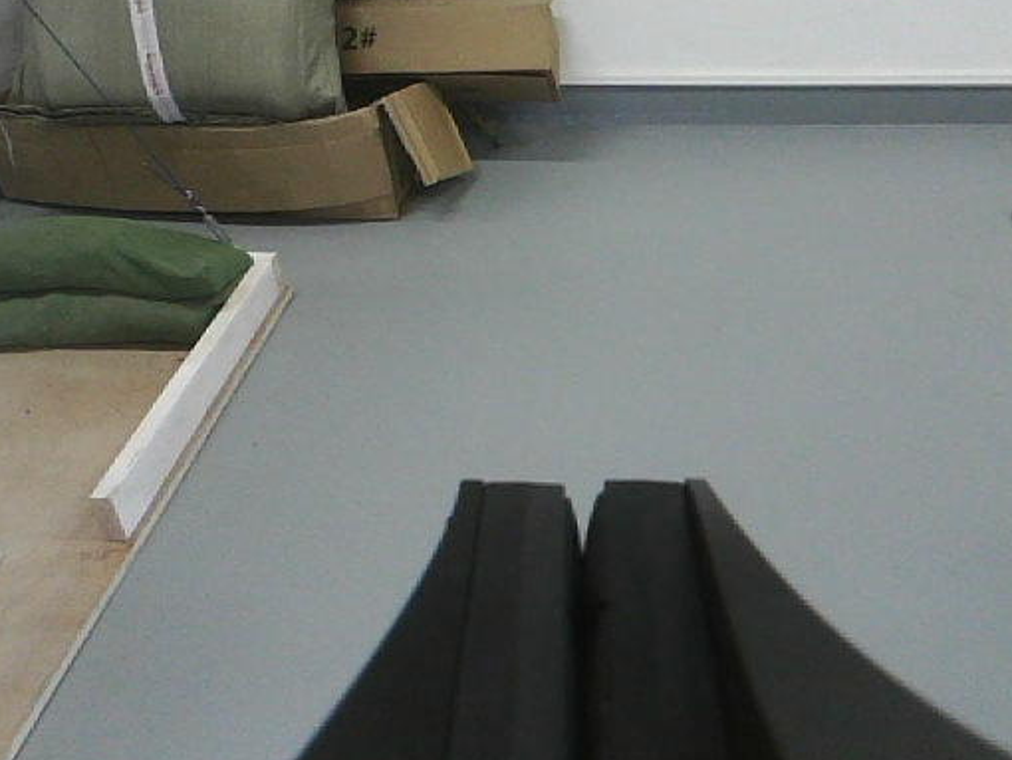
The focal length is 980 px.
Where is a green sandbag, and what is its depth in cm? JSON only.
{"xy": [82, 253], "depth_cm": 166.2}
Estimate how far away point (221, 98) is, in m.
1.955
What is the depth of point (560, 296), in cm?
187.2
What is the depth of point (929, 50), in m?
2.441
